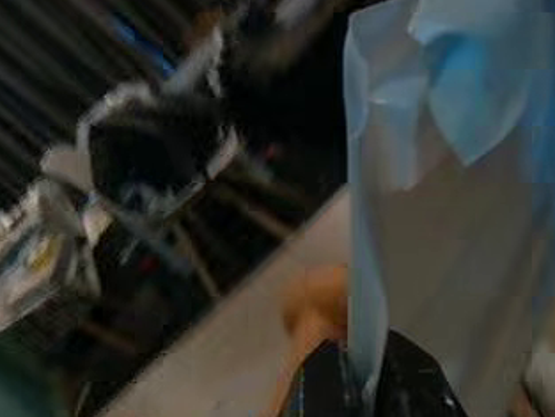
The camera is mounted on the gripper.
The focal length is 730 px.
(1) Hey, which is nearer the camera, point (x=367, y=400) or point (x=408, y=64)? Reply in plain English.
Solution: Of point (x=367, y=400) and point (x=408, y=64), the camera is closer to point (x=367, y=400).
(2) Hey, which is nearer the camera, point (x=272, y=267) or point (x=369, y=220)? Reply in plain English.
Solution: Of point (x=272, y=267) and point (x=369, y=220), the camera is closer to point (x=369, y=220).
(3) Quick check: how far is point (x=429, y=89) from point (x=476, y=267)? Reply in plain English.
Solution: Measured in 3D, the distance from point (x=429, y=89) to point (x=476, y=267) is 3.4 centimeters.
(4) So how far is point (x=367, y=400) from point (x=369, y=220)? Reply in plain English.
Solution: A string stretched from point (x=367, y=400) to point (x=369, y=220) would measure 2.8 centimeters.
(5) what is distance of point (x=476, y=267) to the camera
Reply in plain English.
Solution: From the viewpoint of this photo, point (x=476, y=267) is 12.9 centimeters away.
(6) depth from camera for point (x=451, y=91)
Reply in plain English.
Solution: In camera coordinates, point (x=451, y=91) has a depth of 12.0 centimeters.
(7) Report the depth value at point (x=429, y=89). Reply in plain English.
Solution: Relative to the camera, point (x=429, y=89) sits at a depth of 11.7 centimeters.
